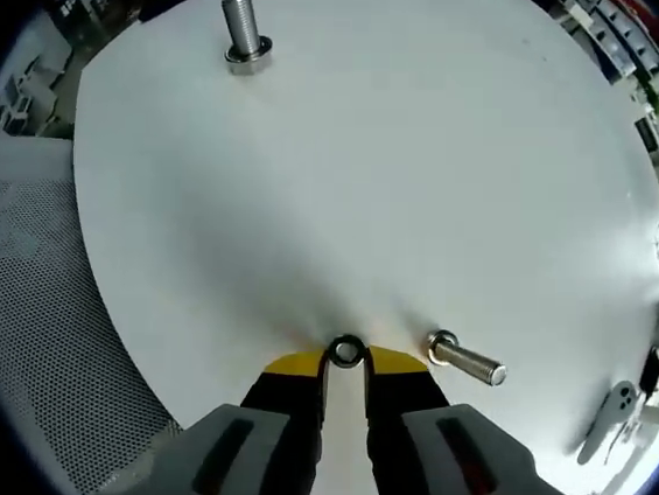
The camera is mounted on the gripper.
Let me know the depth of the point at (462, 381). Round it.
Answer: 12 cm
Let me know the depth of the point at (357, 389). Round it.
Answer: 12 cm
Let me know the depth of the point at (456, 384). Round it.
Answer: 12 cm
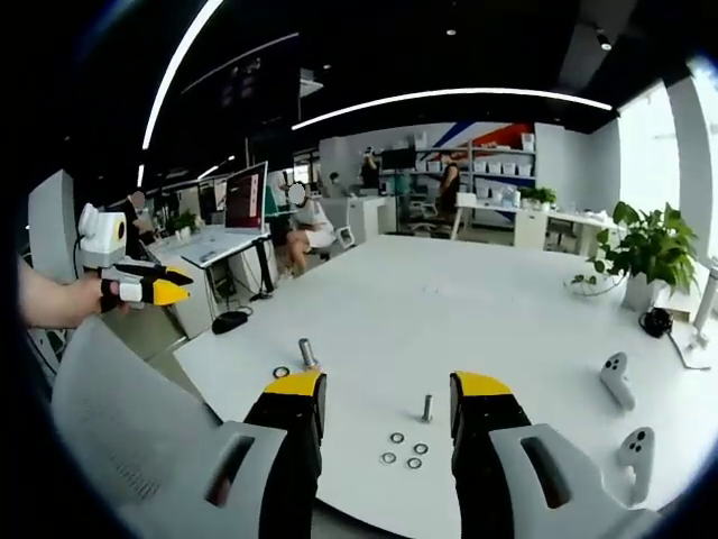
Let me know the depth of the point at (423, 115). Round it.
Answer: 508 cm
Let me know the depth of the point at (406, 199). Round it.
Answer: 454 cm
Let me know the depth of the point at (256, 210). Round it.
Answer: 72 cm
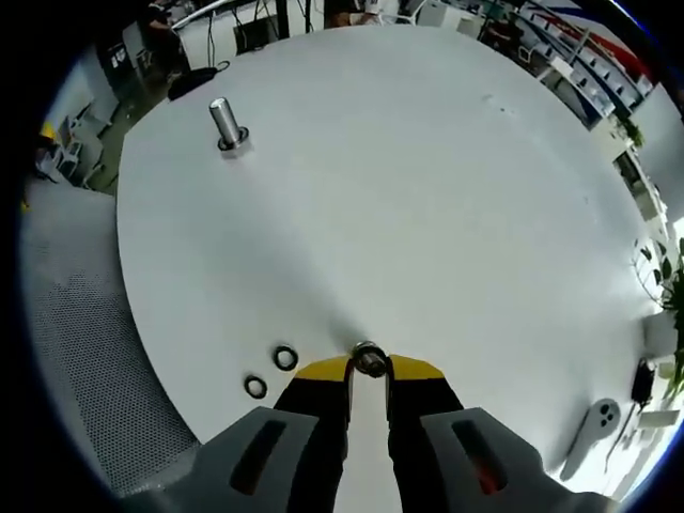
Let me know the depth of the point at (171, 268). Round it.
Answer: 16 cm
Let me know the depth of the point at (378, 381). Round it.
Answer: 15 cm
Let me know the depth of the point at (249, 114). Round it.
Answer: 22 cm
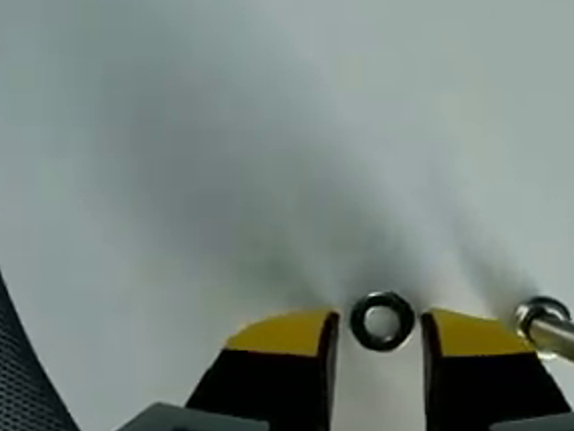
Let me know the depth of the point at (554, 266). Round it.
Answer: 12 cm
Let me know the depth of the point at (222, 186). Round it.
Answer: 14 cm
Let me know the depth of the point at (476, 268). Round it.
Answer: 13 cm
